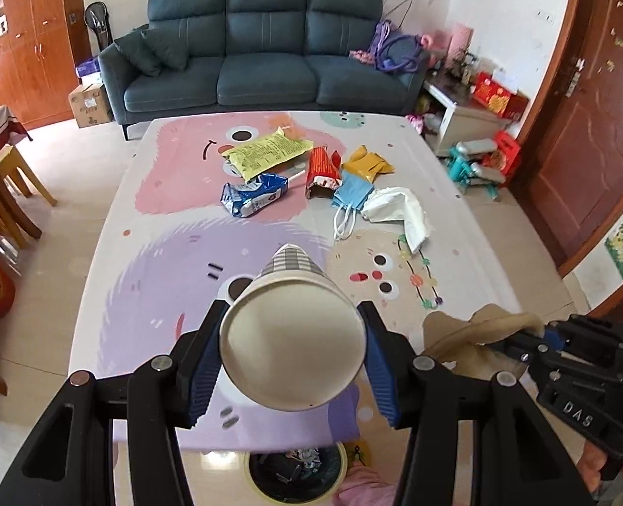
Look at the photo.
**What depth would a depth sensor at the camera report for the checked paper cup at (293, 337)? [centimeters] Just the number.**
10.5

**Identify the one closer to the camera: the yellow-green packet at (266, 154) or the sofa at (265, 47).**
yellow-green packet

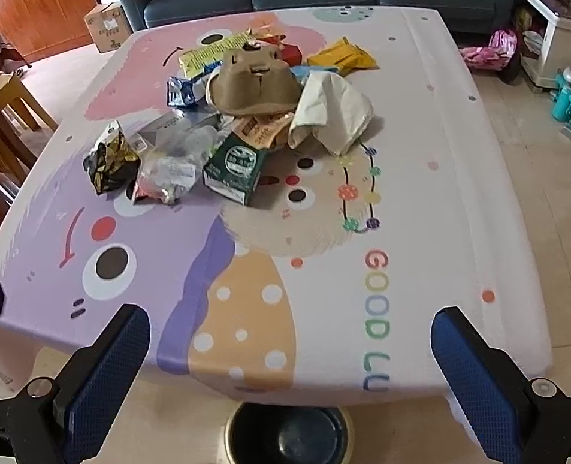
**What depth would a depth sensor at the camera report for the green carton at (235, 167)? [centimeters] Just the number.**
36.5

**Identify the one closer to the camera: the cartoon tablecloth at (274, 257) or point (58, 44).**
cartoon tablecloth at (274, 257)

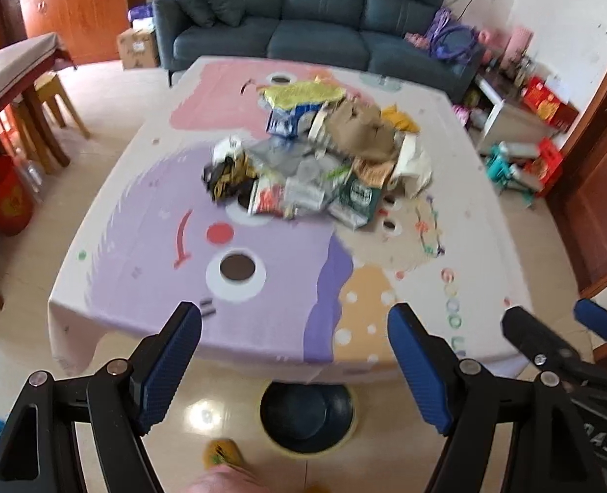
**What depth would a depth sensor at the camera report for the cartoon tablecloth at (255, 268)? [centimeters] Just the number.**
31.8

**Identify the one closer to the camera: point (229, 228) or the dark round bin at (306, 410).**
point (229, 228)

